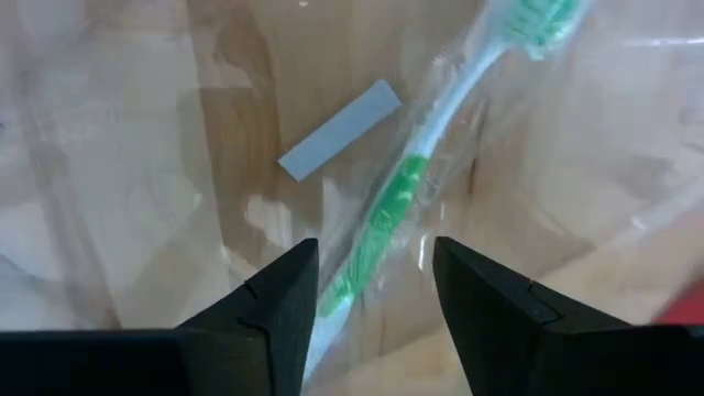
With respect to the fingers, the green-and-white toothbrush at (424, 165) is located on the right.
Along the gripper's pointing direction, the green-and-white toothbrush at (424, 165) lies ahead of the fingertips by 11 mm.
